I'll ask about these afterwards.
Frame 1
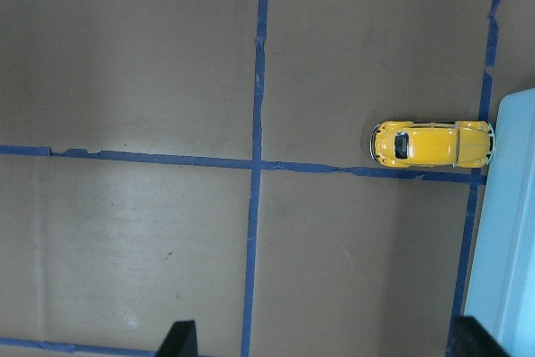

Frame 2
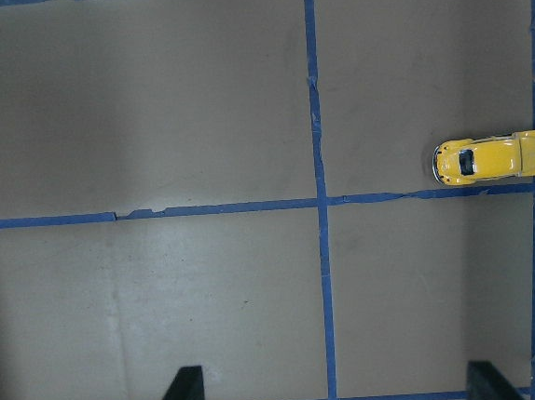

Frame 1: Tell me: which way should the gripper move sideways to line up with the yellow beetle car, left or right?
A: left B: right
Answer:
B
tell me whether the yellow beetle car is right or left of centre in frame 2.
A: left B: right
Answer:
B
